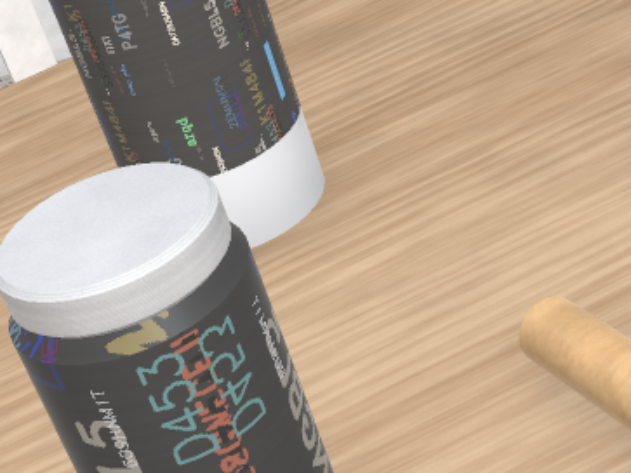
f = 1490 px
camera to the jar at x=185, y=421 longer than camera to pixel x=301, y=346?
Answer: Nope
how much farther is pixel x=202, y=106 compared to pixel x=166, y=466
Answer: 235 mm
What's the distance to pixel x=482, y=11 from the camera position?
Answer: 801 mm
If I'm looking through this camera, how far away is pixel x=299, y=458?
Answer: 416 mm
